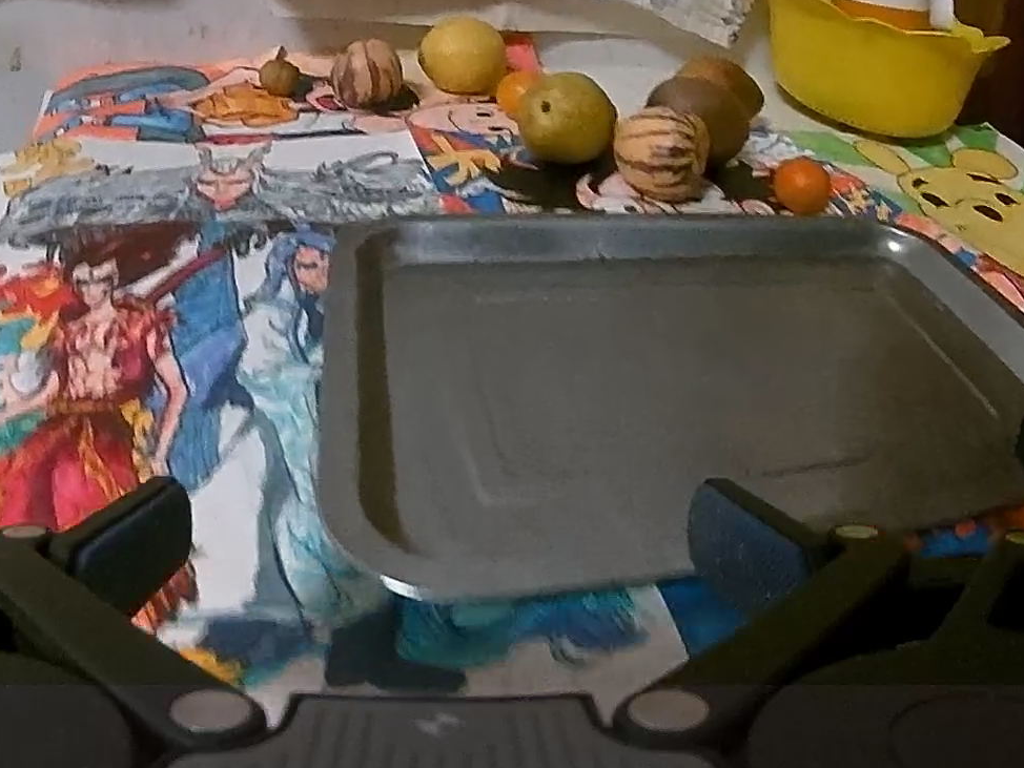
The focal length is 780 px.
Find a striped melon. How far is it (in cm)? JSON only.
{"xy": [662, 147], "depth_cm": 38.7}
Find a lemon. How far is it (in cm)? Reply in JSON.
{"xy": [464, 58], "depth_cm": 52.6}
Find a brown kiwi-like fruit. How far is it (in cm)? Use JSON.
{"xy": [721, 109], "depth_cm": 42.8}
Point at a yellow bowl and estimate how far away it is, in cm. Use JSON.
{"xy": [873, 77], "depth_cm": 49.3}
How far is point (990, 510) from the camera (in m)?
0.210
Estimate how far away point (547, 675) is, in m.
0.172
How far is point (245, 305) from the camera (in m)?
0.301
